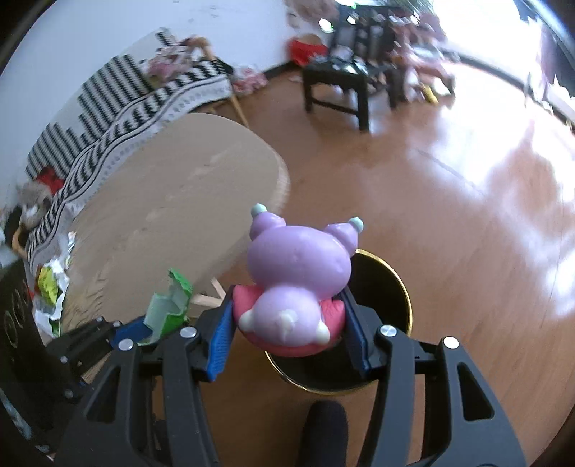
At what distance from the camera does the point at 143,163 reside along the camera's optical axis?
40.0cm

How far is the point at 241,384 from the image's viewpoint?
511 mm

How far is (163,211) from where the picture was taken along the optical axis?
10.68 inches

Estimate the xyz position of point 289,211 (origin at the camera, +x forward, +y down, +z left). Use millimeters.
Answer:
(783, -84, -5)

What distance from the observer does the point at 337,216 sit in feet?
2.346

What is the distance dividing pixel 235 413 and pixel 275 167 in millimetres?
639

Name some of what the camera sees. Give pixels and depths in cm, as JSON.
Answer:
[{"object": "bin", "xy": [392, 298], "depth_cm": 33.7}, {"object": "black side table", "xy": [341, 82], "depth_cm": 82.0}, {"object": "striped sofa", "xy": [136, 93], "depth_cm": 94.7}, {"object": "green shell", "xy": [169, 305], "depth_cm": 14.4}]

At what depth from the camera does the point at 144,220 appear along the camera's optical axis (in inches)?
10.93

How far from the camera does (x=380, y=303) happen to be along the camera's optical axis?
1.240 feet

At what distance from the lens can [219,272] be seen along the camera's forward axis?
205 mm

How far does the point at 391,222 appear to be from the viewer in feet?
2.129

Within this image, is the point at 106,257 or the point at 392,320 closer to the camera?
the point at 106,257

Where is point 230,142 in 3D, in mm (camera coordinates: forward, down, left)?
(312, -143, 90)

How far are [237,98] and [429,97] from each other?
1.440 m

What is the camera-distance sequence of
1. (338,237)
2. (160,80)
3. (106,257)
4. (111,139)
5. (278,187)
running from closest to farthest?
(338,237), (278,187), (106,257), (111,139), (160,80)

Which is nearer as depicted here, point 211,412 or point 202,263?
point 202,263

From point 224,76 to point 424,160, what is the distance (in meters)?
0.999

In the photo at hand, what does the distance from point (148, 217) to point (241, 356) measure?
1.549 feet
